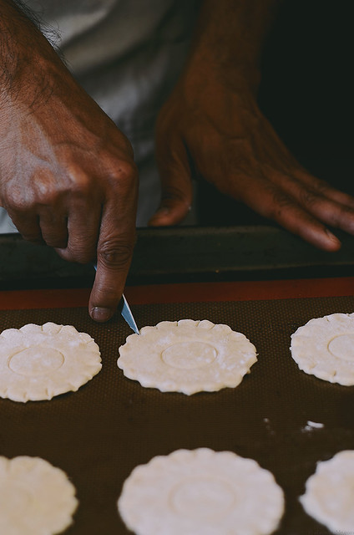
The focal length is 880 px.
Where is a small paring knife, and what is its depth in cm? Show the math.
Position in the image: (126, 312)
Endpoints: (95, 263), (139, 333)
Span in the image = √((139 − 95)² + (333 − 263)²) = 83 px
Actual span ≈ 5.4 cm
Depth = focal length × actual span / span in the image = 880 × 5.4 / 83 = 57.3 cm
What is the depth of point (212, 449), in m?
0.49
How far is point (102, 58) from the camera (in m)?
0.73
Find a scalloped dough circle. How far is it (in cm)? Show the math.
Position in the image: (201, 495)
Endpoints: (121, 495), (283, 496)
Span in the image = √((283 − 121)² + (496 − 495)²) = 162 px
Actual span ≈ 8.5 cm
Depth = focal length × actual span / span in the image = 880 × 8.5 / 162 = 46.2 cm
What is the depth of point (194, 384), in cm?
52.8
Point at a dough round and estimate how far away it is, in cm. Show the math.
Position in the image: (187, 356)
Endpoints: (118, 358), (255, 356)
Span in the image = √((255 − 118)² + (358 − 356)²) = 137 px
Actual span ≈ 8.6 cm
Depth = focal length × actual span / span in the image = 880 × 8.6 / 137 = 55.2 cm
